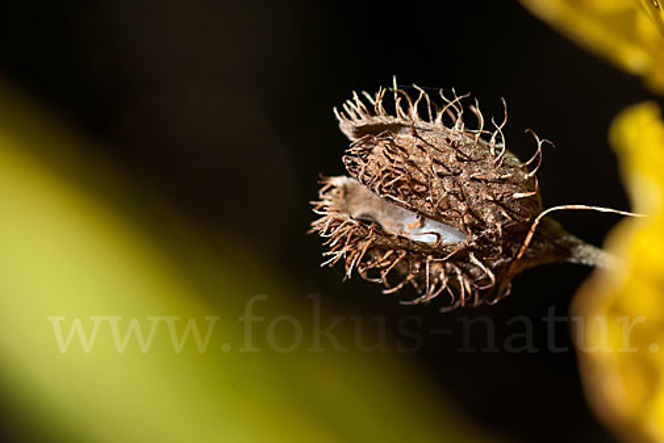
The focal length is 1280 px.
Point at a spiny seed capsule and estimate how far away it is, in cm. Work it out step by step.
Position in the image: (435, 203)
Opposite edges: (346, 155), (593, 260)
Apparent size = √((593 − 346)² + (260 − 155)²) = 268 px
True size ≈ 2.6 cm
Distance = focal length × true size ÷ apparent size = 1280 × 2.6 ÷ 268 = 12.4 cm
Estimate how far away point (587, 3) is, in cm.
12.1
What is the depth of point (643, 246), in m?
0.095
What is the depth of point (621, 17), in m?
0.120
